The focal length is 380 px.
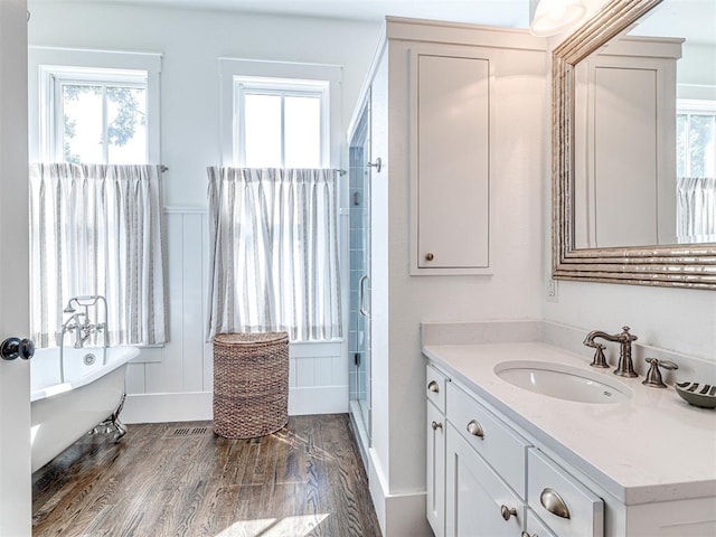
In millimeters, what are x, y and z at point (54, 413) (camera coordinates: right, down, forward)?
(-1505, 718, 1899)

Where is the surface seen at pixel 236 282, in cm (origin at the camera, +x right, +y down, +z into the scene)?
(-89, 10, 282)

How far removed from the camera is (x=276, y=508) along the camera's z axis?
183cm

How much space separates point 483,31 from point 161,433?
3.01 meters

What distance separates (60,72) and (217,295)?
6.53 feet

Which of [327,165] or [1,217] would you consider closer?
[1,217]

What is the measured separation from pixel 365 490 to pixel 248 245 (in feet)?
5.84

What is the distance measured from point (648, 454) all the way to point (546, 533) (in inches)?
11.2

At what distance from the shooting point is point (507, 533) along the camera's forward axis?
3.16ft

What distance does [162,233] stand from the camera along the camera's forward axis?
2.80 m

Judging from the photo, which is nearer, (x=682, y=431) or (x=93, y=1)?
(x=682, y=431)

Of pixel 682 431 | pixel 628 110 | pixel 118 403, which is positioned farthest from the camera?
pixel 118 403

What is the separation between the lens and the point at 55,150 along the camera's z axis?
2.81 metres

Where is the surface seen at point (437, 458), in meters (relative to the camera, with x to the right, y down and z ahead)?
(0.31, 0.72, 1.46)

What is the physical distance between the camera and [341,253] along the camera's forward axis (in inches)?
117

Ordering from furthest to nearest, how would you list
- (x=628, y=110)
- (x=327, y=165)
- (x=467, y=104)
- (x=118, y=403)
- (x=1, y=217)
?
(x=327, y=165) > (x=118, y=403) > (x=467, y=104) > (x=628, y=110) > (x=1, y=217)

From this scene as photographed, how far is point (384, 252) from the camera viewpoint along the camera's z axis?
5.47 feet

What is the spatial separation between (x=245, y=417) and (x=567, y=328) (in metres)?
2.03

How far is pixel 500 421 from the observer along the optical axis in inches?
39.1

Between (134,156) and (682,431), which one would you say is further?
(134,156)

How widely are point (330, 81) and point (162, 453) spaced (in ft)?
9.29

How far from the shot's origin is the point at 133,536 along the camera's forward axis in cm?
166

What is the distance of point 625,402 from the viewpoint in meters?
0.94
